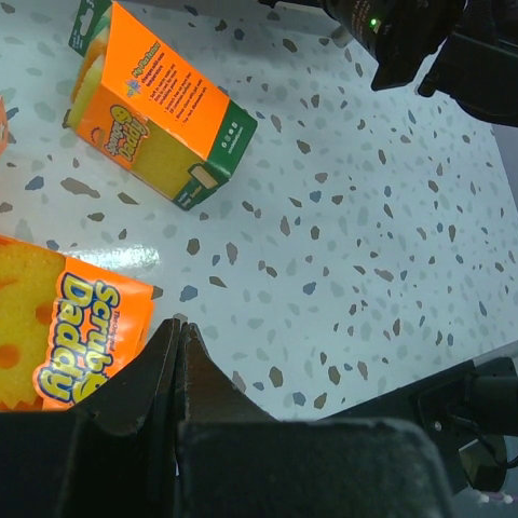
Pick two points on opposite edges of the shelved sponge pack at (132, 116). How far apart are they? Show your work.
Physical span ≈ 9.4 cm
Opposite edges: (102, 152), (181, 59)
Apparent span = √((181 - 102)² + (152 - 59)²) = 122 px
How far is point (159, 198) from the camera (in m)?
0.363
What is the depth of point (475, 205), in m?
0.595
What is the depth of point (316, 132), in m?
0.473
